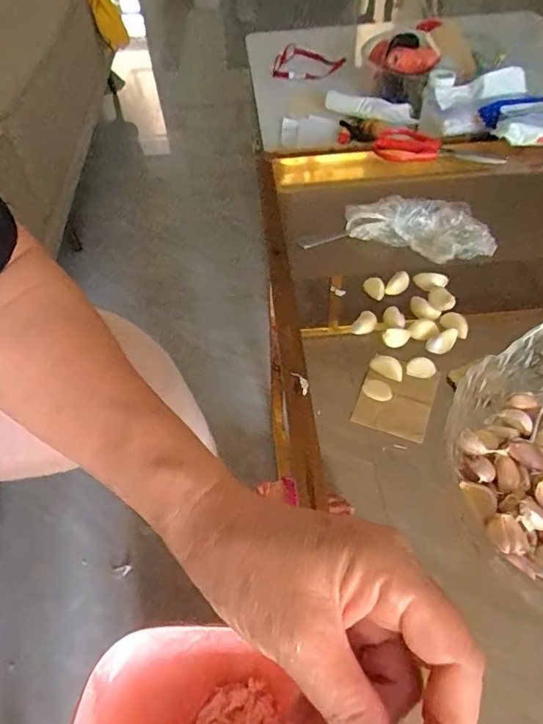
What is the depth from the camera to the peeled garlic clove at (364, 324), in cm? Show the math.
Opposite edges: (351, 325), (377, 324)
Actual size across the line of sight ≈ 2.4 cm
Apparent size = √((377 − 351)² + (325 − 324)²) = 26 px
Focal length ≈ 480 px
Depth = focal length × actual size ÷ apparent size = 480 × 2.4 ÷ 26 = 44.3 cm
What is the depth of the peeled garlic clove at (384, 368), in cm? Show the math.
Opposite edges: (370, 361), (403, 374)
Actual size across the line of sight ≈ 3.0 cm
Apparent size = √((403 − 370)² + (374 − 361)²) = 35 px
Depth = focal length × actual size ÷ apparent size = 480 × 3.0 ÷ 35 = 41.1 cm
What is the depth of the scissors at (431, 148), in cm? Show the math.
Opposite edges: (377, 155), (506, 159)
Actual size across the line of sight ≈ 17.5 cm
Apparent size = √((506 − 377)² + (159 − 155)²) = 129 px
Depth = focal length × actual size ÷ apparent size = 480 × 17.5 ÷ 129 = 65.1 cm
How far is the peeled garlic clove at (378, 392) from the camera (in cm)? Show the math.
Opposite edges: (362, 384), (392, 397)
Actual size across the line of sight ≈ 2.6 cm
Apparent size = √((392 − 362)² + (397 − 384)²) = 33 px
Depth = focal length × actual size ÷ apparent size = 480 × 2.6 ÷ 33 = 37.8 cm
